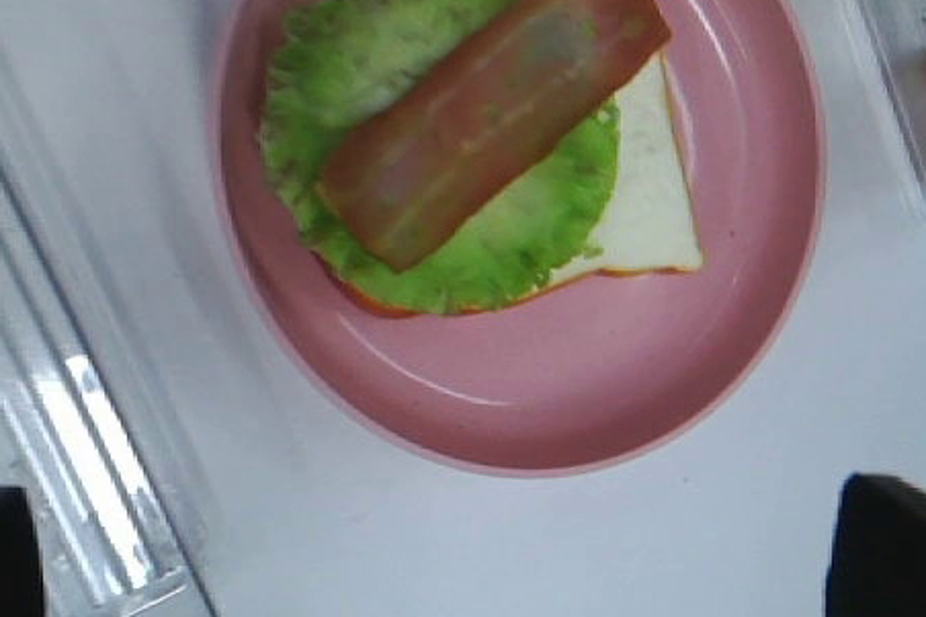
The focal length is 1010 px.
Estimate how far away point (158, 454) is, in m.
0.333
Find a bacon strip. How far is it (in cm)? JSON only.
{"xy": [494, 105], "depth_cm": 31.9}
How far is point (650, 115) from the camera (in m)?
0.343
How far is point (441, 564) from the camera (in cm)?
35.6
